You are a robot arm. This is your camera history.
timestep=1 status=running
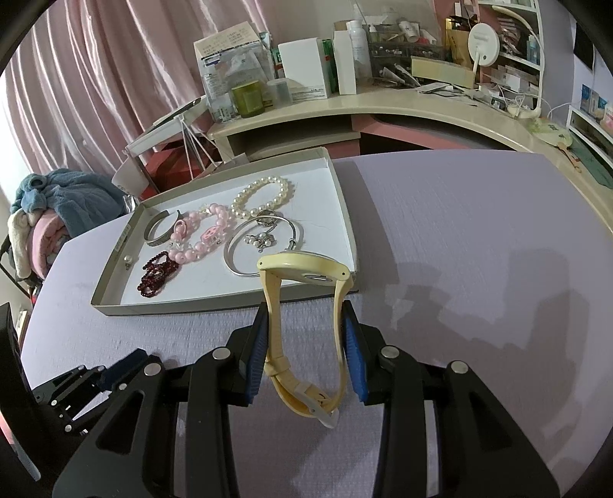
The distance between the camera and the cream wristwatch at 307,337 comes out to 15.7 cm.
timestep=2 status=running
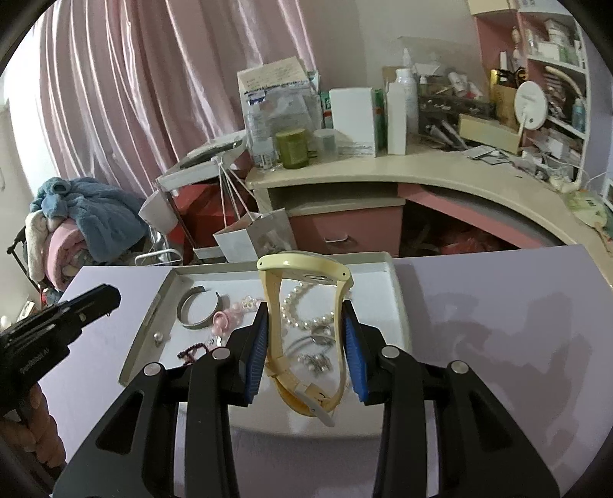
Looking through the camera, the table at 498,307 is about 19.4 cm away.
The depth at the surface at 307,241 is 67.8 cm.
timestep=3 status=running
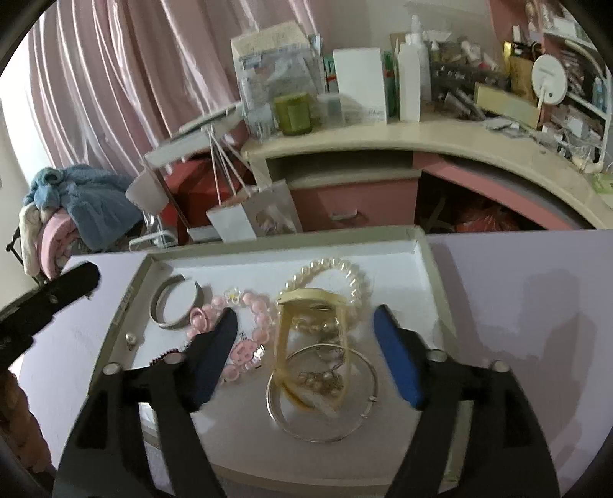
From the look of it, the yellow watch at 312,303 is 15.2 cm from the camera.
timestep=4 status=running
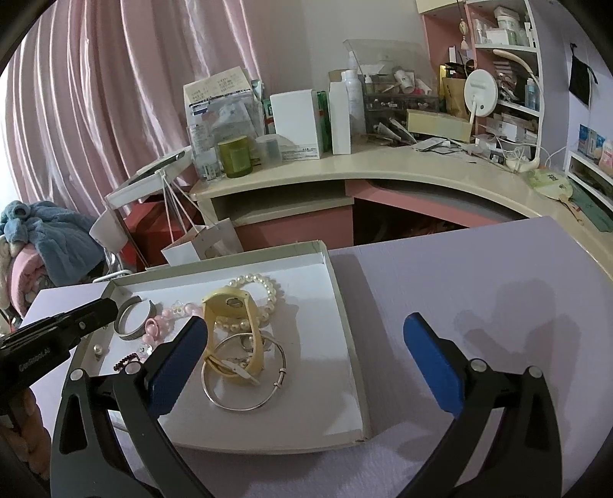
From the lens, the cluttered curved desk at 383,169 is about 48.6 cm away.
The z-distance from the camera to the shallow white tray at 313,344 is 17.9 cm.
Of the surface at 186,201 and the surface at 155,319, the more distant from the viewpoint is the surface at 186,201.
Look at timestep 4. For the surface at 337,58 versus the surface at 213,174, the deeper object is the surface at 337,58.
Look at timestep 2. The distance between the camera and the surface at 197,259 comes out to 71.2 cm.
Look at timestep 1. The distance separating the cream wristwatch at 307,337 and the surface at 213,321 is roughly 8.1 cm.
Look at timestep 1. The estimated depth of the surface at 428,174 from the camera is 24.6 cm.
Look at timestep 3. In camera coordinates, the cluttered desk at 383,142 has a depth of 41.5 cm.
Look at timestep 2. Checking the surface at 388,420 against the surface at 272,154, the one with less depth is the surface at 388,420.
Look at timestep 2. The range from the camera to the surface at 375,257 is 25.9 cm.
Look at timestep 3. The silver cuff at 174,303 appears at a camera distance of 21.3 cm.
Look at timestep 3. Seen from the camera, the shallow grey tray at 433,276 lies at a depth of 15.6 cm.
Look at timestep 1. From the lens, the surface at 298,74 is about 51.1 cm away.
